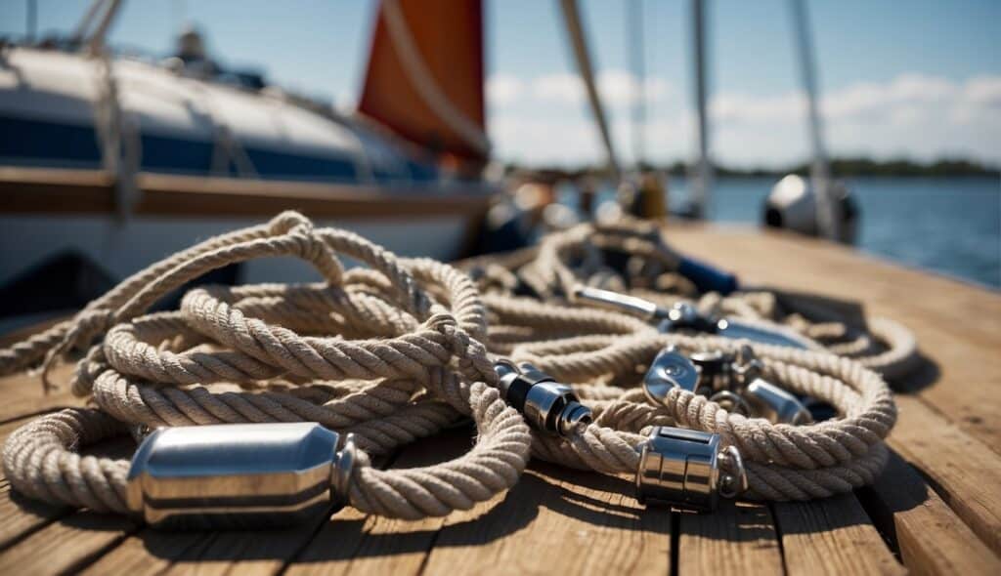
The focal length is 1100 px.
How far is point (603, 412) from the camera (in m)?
0.647
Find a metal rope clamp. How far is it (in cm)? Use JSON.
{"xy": [688, 318], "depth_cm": 81.0}
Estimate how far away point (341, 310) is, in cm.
71.9
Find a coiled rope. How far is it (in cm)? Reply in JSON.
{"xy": [670, 286], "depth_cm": 118.0}
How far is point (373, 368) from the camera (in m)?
0.613
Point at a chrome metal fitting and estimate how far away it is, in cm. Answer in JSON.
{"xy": [239, 474], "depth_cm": 53.3}
